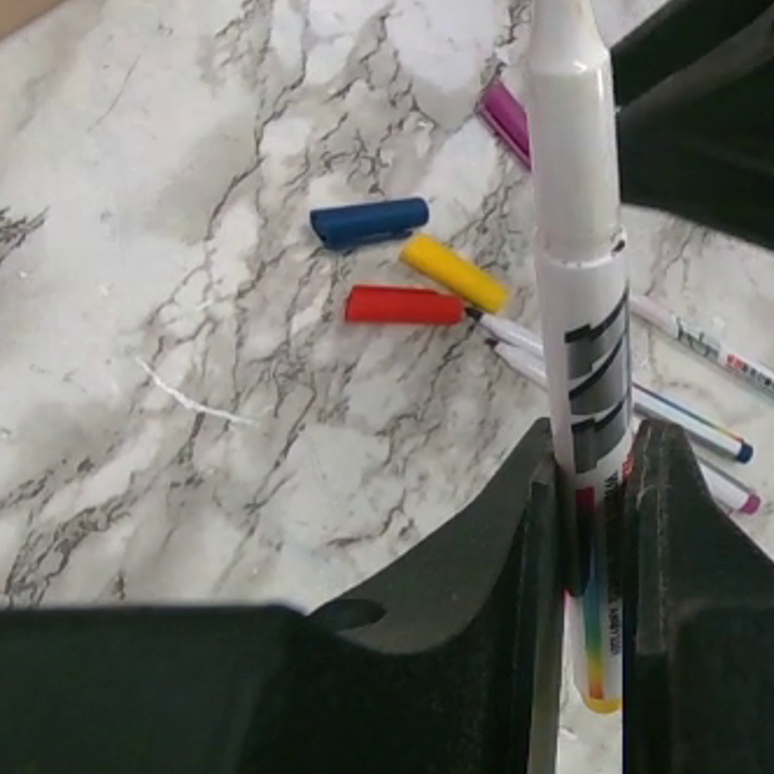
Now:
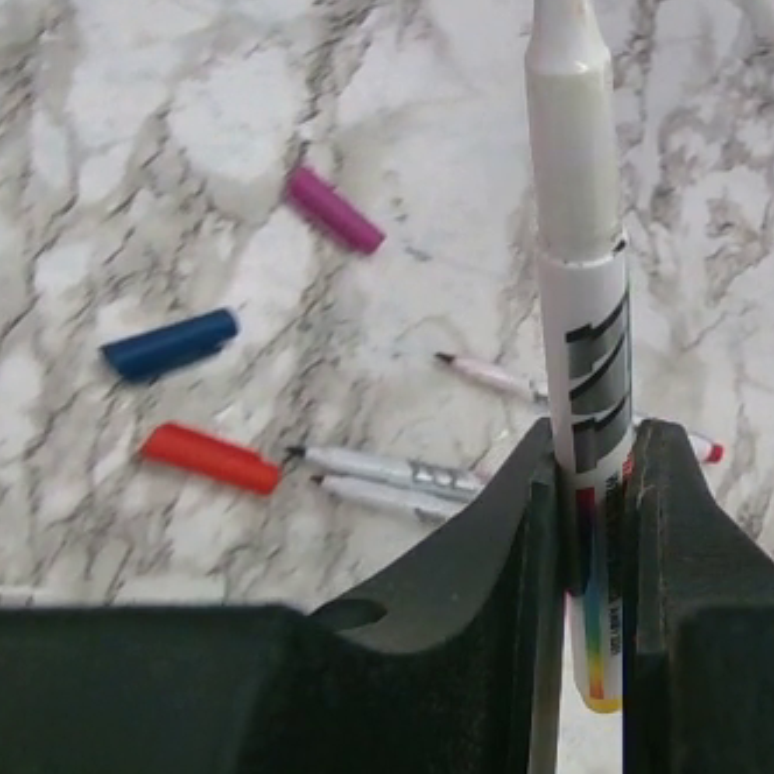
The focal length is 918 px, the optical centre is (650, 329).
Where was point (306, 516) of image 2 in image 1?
[465, 400]
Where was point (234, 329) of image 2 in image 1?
[423, 218]
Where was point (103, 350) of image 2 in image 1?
[311, 216]
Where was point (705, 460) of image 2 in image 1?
out of view
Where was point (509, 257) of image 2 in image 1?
hidden
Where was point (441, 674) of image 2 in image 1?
on the gripper
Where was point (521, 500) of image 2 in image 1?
on the gripper
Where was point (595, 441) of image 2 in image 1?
on the gripper
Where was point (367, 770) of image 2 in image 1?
on the gripper
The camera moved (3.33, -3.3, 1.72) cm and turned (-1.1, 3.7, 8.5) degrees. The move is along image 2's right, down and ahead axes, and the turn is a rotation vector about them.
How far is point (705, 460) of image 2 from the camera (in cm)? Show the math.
Same point in image 1: out of view, so can't triangulate
Depth ≈ 40.6 cm
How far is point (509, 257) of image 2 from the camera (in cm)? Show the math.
Same point in image 1: hidden, so can't triangulate
Depth ≈ 39.7 cm
